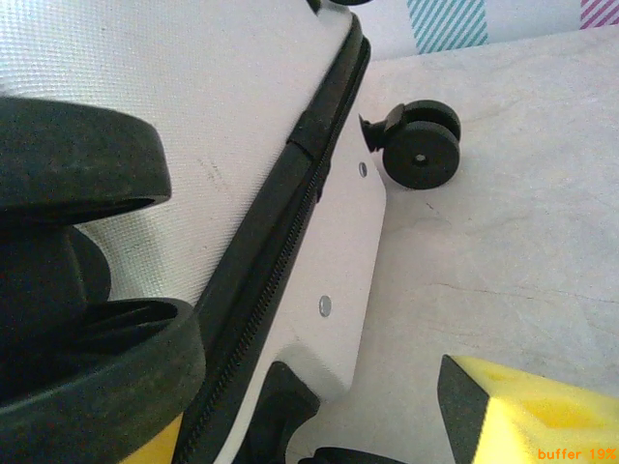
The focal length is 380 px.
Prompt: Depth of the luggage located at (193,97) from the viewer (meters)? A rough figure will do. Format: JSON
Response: {"result_m": 0.13}

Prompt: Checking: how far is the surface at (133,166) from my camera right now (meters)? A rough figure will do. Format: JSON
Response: {"result_m": 0.06}

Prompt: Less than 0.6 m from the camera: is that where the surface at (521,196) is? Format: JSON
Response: {"result": true}

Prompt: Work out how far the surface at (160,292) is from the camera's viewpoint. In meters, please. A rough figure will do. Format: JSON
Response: {"result_m": 0.10}

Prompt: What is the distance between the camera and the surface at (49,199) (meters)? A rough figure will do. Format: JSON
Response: {"result_m": 0.05}

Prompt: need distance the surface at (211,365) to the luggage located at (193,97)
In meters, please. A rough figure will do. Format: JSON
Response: {"result_m": 0.09}

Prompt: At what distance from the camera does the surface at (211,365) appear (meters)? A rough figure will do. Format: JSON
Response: {"result_m": 0.11}

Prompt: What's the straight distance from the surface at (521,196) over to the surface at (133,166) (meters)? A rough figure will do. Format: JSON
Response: {"result_m": 0.27}

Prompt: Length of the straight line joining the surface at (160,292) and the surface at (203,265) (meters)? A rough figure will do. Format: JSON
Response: {"result_m": 0.02}

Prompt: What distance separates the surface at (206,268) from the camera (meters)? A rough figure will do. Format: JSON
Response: {"result_m": 0.12}

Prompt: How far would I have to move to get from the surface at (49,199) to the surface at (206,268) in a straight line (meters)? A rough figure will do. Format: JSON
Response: {"result_m": 0.07}

